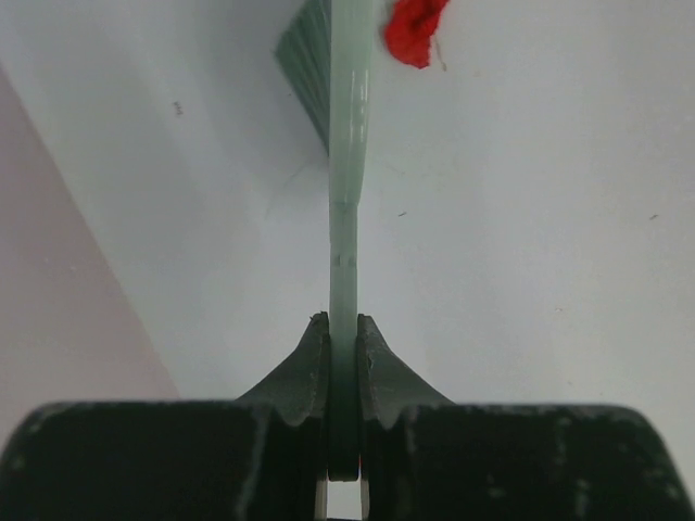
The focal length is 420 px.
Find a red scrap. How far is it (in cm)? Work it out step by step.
Position in the image: (414, 24)
Endpoints: (391, 21), (433, 34)
Size in the image = sqrt((433 - 391)**2 + (34 - 21)**2) = 44 px
Actual size ~ 1.9 cm
Distance from the camera = focal length * actual size / size in the image = 420 * 1.9 / 44 = 18.1 cm
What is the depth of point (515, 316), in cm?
22.4
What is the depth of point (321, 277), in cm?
24.8
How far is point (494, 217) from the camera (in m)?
0.206
